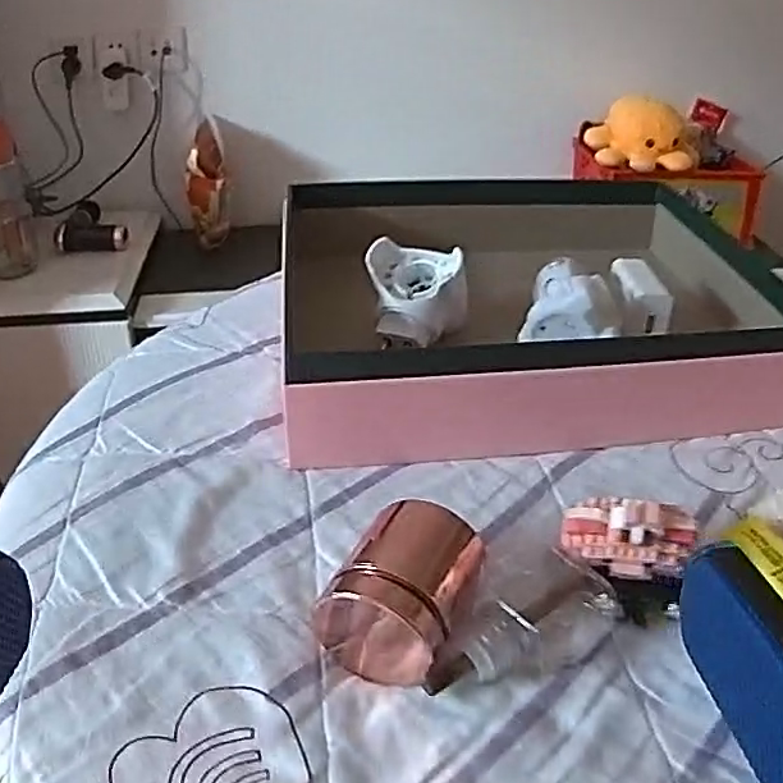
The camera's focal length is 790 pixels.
Work out whether the copper cup or the pink box is the more distant one. pink box
I'm curious how wide the copper cup is. Give it in mm. Leave out the unit. 41
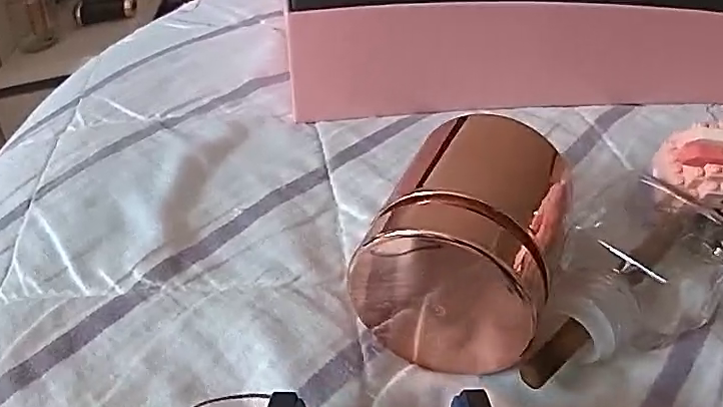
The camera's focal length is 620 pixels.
Work out whether the rose-gold cup or the pink box is the more distant one. pink box
I'm curious how wide the rose-gold cup is. Give it in mm. Leave out the unit. 40
